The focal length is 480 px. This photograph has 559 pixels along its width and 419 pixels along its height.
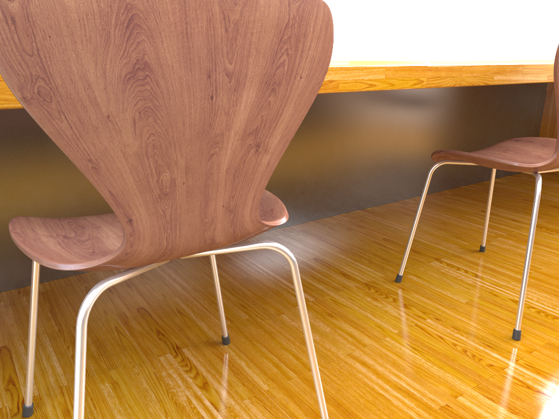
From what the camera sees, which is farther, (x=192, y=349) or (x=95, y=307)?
(x=95, y=307)

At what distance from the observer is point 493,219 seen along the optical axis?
1951mm

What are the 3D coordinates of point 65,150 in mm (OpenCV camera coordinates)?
(-214, -59, 484)

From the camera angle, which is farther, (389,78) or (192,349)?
(192,349)

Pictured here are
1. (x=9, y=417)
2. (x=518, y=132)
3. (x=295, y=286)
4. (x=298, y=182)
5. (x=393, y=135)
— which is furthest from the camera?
(x=518, y=132)

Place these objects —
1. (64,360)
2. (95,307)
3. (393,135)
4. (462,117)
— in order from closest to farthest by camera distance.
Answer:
1. (64,360)
2. (95,307)
3. (393,135)
4. (462,117)

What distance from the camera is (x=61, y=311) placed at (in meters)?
1.23

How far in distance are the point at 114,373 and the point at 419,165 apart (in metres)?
1.65

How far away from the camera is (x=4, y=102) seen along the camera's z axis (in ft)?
1.97

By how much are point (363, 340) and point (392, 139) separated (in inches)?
45.8

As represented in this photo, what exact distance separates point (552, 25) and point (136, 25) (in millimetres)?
4085

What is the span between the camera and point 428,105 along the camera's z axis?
214cm

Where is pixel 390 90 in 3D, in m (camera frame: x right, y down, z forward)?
(0.46, -0.49, 1.99)

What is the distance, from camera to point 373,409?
2.93 ft

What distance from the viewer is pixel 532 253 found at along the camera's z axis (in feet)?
5.28

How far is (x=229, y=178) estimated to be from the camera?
1.98ft

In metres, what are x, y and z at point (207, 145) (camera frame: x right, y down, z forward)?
(-0.08, -0.07, 0.56)

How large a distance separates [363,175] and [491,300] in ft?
2.79

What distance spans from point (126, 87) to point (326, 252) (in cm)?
119

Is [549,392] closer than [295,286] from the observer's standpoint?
No

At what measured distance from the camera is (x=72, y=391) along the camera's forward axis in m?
0.94

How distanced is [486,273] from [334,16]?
4.50m

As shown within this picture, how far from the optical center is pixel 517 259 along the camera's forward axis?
61.3 inches
